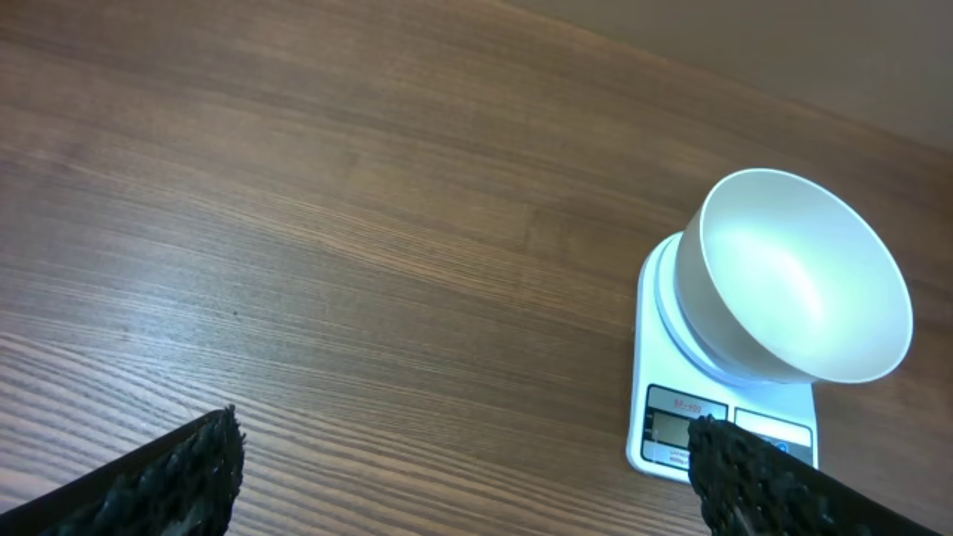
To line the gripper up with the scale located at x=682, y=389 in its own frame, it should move 15.4 centimetres to the right and 16.9 centimetres down.
